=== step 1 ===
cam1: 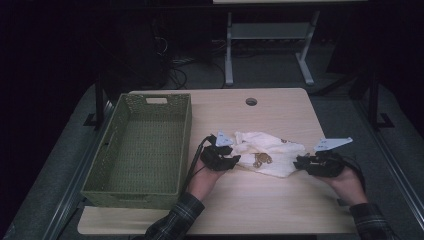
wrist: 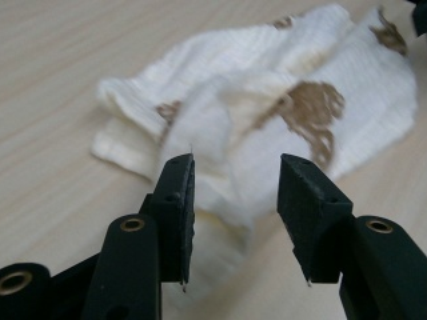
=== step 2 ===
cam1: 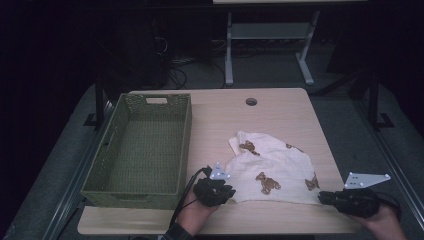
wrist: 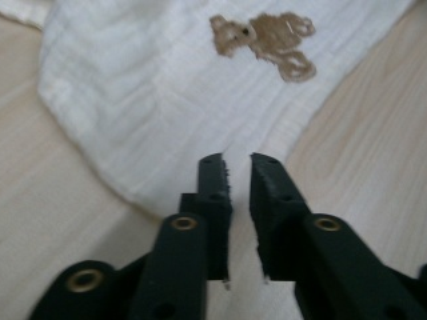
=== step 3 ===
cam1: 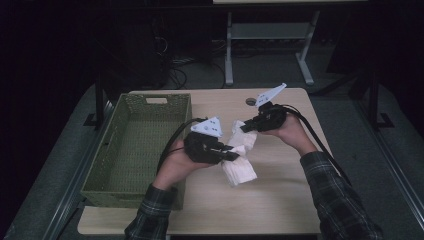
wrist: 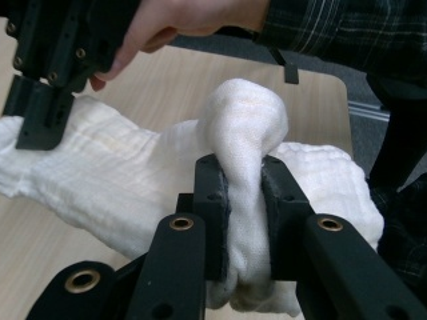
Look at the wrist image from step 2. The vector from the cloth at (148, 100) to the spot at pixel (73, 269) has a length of 119 millimetres.
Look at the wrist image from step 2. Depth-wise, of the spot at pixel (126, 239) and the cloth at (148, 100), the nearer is the spot at pixel (126, 239).
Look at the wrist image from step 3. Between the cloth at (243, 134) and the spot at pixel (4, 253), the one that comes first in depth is the cloth at (243, 134).
